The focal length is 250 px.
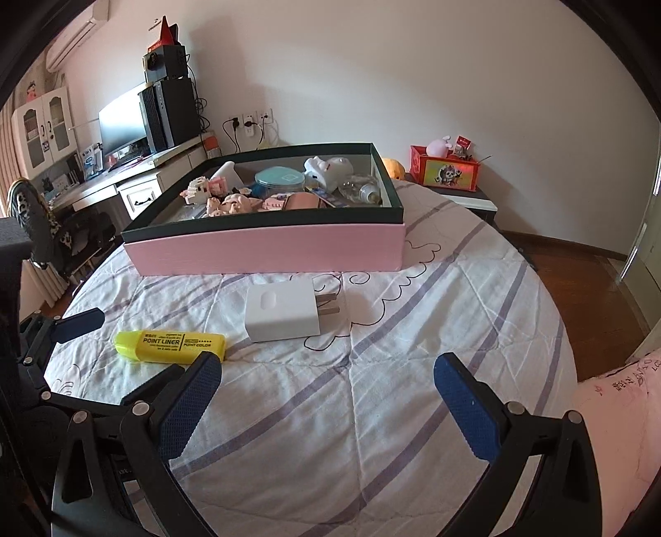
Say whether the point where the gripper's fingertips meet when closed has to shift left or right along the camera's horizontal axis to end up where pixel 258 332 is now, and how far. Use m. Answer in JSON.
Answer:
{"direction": "left", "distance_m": 0.044}

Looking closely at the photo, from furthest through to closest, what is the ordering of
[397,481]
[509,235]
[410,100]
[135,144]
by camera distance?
[509,235] → [135,144] → [410,100] → [397,481]

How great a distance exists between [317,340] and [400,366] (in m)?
0.056

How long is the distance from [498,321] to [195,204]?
1.051ft

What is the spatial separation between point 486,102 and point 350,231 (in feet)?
4.601

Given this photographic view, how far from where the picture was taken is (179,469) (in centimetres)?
9.6

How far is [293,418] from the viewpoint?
0.407 feet

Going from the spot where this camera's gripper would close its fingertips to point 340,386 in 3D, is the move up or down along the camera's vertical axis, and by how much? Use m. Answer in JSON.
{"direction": "down", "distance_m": 0.022}

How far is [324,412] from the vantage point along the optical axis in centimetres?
12.6

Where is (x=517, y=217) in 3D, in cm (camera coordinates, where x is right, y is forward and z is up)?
(126.0, 127.8, 43.0)

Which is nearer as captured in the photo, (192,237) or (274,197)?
(192,237)

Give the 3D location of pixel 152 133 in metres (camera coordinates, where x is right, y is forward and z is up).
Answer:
(-0.816, 0.839, 0.706)

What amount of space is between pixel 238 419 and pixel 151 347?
8.3cm

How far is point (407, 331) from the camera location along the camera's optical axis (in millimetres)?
160

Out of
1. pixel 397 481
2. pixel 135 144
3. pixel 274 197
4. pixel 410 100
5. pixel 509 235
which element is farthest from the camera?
pixel 509 235

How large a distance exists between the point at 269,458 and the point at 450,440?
0.095 m

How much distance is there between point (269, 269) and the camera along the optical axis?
214 millimetres

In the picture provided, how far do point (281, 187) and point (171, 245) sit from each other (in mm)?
142

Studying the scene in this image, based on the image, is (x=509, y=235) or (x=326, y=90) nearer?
(x=326, y=90)

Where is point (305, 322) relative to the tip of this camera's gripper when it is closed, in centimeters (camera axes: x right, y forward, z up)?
(-1.3, 2.8, 1.2)

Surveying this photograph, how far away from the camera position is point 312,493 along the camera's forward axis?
92 mm

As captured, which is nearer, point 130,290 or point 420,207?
point 130,290

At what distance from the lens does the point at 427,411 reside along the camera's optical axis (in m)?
0.118

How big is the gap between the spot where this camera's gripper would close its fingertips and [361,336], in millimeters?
39

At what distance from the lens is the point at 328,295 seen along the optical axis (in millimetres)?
191

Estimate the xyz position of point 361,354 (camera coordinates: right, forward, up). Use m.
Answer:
(0.022, 0.151, -0.044)

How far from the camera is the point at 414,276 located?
198 mm
